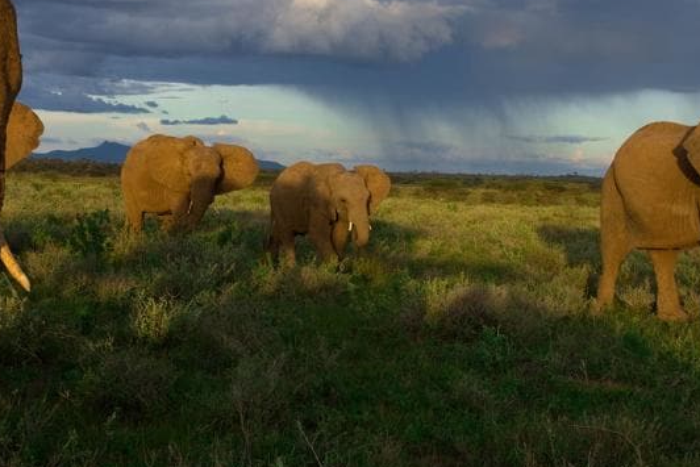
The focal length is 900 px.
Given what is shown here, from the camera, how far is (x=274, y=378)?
22.3 feet

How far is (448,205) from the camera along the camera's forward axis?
36.3m

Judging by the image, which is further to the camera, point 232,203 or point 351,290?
point 232,203

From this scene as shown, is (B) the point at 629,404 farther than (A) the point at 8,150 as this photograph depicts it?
Yes

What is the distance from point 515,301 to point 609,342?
4.65 feet

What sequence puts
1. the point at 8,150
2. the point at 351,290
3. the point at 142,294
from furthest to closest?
the point at 351,290
the point at 142,294
the point at 8,150

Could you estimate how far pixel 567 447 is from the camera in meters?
6.09

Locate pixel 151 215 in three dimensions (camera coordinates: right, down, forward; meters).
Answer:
(-5.13, -0.47, 22.94)

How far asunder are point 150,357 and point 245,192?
35491 mm

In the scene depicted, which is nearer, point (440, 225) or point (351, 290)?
point (351, 290)

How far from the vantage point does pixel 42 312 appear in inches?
349

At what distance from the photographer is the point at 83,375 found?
7042 millimetres

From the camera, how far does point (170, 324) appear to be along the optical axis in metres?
8.54

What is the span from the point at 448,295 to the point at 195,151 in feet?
31.3

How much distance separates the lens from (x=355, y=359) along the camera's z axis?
875 cm

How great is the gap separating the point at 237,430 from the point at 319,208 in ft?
30.4

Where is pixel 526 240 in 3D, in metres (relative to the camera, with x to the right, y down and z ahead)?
(4.07, 0.11, 21.65)

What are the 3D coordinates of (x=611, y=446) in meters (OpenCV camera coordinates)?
(1.65, 1.35, 6.15)

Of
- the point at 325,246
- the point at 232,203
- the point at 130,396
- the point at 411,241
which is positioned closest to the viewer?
the point at 130,396

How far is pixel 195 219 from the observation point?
62.2 ft

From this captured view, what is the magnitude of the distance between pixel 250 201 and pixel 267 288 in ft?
77.4

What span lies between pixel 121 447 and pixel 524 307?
6207 mm

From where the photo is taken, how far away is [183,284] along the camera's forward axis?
429 inches
